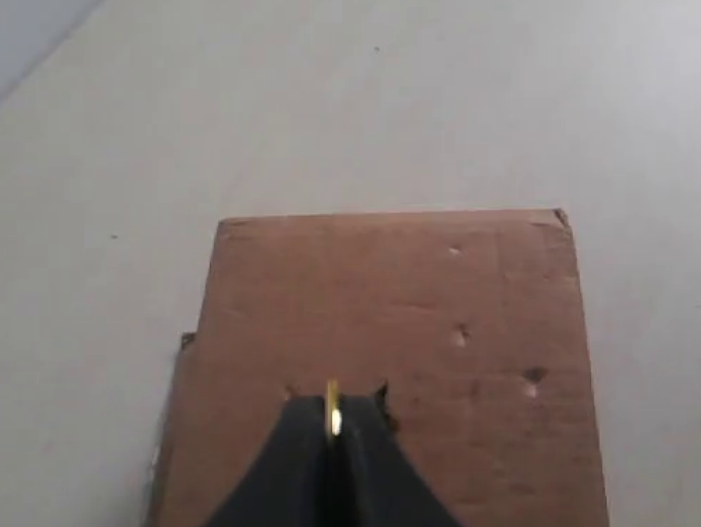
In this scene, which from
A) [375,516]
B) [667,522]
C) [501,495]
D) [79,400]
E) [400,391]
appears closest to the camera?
[375,516]

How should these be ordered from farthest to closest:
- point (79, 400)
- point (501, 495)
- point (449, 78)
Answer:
point (449, 78) > point (79, 400) > point (501, 495)

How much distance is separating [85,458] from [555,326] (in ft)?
0.796

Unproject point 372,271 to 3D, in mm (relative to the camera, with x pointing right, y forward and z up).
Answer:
(8, 252, -3)

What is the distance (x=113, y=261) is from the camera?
40.7cm

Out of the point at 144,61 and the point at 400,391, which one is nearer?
the point at 400,391

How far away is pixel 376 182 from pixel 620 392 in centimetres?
17.1

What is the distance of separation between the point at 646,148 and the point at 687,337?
112 mm

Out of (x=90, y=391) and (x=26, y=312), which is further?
(x=26, y=312)

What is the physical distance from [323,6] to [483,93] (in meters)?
0.146

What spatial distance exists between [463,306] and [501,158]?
18.0 cm

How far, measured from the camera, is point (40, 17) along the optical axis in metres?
0.499

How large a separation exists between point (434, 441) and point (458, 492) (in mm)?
16

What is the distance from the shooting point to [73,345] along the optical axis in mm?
381

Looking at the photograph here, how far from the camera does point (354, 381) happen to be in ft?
0.761

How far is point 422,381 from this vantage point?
0.748 feet

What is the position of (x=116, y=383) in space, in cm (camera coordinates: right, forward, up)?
(-12.4, 36.5, -6.4)

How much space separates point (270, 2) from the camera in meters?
0.506

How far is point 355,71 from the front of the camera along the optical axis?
0.454 metres

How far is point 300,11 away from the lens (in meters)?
0.495

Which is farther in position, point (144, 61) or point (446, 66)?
point (144, 61)

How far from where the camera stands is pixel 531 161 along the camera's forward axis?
39.2cm

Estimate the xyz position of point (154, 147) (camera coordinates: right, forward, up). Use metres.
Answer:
(-0.129, 0.451, 0.076)
